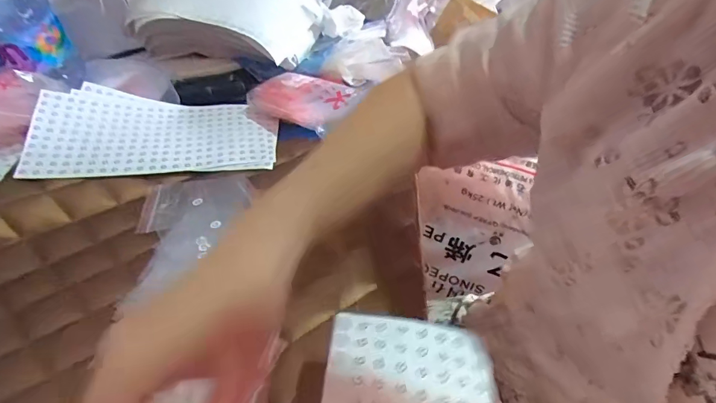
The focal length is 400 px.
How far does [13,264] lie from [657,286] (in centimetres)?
47.4

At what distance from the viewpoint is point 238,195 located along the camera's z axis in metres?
0.410

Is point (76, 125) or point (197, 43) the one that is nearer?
point (76, 125)

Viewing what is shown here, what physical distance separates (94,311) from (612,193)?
1.205ft

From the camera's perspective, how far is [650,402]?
192 millimetres

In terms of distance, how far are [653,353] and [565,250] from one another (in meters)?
0.060

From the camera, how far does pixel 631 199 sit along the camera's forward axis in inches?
7.08

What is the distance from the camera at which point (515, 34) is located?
0.243 m

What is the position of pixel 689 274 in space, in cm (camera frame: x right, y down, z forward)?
(13.9, 3.0, 16.8)

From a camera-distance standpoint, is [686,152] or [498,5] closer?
[686,152]

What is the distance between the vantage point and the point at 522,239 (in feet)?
2.071

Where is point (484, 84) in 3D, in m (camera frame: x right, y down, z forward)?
(0.079, -0.073, 0.251)

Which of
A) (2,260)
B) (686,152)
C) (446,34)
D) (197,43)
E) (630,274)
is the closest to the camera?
(686,152)

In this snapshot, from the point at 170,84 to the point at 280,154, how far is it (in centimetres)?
19.6

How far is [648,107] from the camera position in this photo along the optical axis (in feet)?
0.605

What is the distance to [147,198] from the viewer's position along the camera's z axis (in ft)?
1.368

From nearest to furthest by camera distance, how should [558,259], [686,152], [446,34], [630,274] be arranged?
[686,152]
[630,274]
[558,259]
[446,34]

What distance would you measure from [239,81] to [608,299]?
1.747ft

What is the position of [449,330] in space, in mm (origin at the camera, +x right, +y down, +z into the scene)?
(56, 79, 245)

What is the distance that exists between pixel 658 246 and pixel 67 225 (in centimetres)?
46.5

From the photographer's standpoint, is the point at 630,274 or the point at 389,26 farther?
the point at 389,26

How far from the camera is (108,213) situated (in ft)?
1.316

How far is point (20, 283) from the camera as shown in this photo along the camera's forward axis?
0.345 metres
